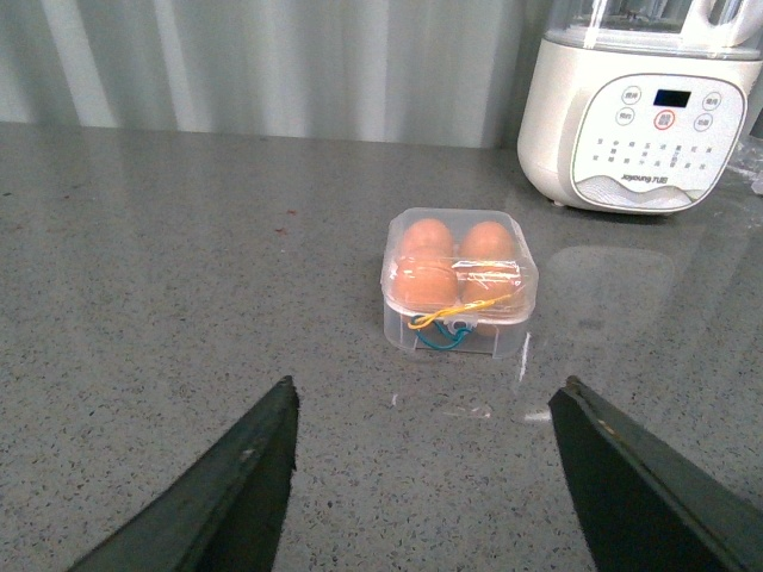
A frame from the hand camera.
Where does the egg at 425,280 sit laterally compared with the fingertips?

right by 1.8 centimetres

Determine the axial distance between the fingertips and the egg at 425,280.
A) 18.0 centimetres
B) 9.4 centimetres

A

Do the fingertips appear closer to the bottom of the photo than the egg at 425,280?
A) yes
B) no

A

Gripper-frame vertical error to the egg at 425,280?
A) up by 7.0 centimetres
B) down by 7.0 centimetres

B

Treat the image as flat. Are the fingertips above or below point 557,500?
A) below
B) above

B

